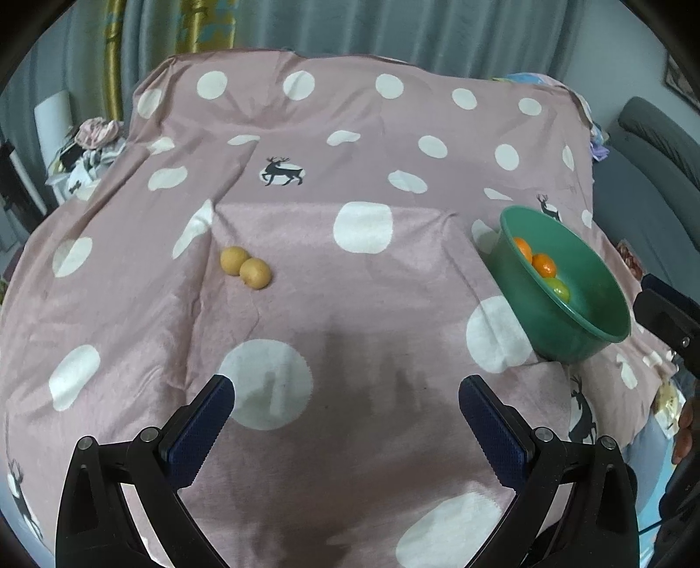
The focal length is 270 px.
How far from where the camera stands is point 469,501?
0.11m

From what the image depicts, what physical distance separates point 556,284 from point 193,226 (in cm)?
40.9

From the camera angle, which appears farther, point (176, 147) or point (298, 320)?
point (176, 147)

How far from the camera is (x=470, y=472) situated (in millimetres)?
132

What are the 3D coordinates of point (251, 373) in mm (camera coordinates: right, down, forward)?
(-69, 54, 179)

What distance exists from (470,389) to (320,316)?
0.475 ft

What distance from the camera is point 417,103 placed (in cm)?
48.8

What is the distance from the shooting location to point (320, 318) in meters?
0.22

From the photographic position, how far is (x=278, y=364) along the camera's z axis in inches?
7.38

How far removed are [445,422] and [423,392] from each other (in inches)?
1.17

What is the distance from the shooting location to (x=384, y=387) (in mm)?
189

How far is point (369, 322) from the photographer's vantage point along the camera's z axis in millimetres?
225

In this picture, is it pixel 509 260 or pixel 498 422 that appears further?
pixel 509 260

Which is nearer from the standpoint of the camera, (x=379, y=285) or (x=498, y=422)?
(x=498, y=422)

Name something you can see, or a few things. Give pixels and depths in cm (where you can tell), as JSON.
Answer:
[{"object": "pink cloth", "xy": [363, 306], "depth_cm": 23.5}, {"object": "grey sofa", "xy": [656, 144]}]

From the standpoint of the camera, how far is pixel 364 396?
183 millimetres

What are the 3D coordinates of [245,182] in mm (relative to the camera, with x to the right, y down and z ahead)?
(-141, -159, 327)

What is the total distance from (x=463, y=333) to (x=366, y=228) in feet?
0.49
